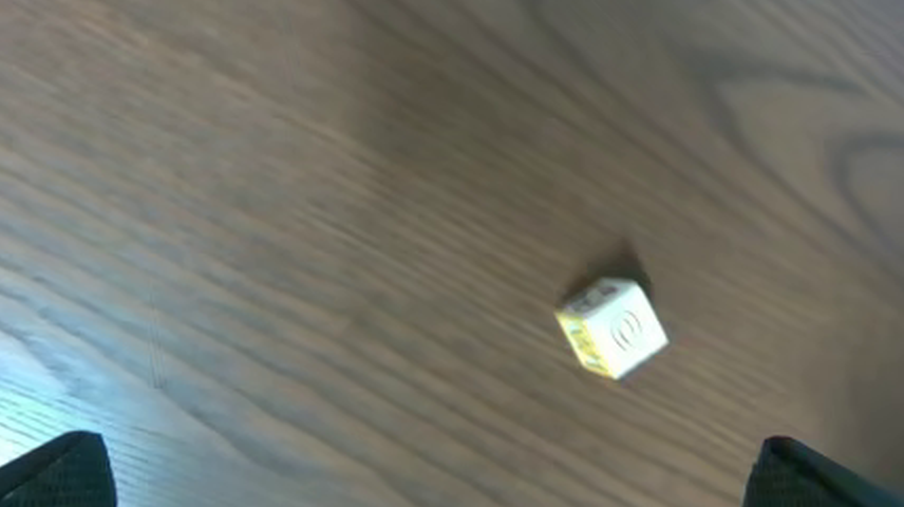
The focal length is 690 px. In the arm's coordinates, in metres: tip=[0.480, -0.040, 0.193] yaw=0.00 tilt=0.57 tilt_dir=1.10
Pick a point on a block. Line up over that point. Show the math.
Block: pixel (609, 320)
Spot straight below the gripper: (287, 328)
Error right in the picture ~ 0.132 m
Error up in the picture ~ 0.004 m
Picture right, in the arm's axes = (cos(yaw), sin(yaw)) = (cos(0.00), sin(0.00)) = (1.000, 0.000)
Picture up, in the arm's axes = (-sin(yaw), cos(yaw)) = (0.000, 1.000)
Move = error right * picture right + error up * picture up = 0.132 * (1.000, 0.000) + 0.004 * (0.000, 1.000) = (0.132, 0.004) m
Target = tip + move = (0.480, -0.040) + (0.132, 0.004) = (0.612, -0.036) m
Length of the move = sqrt(0.132**2 + 0.004**2) = 0.132 m
Already lined up (within 0.02 m)? 0.132 >= 0.02, so no
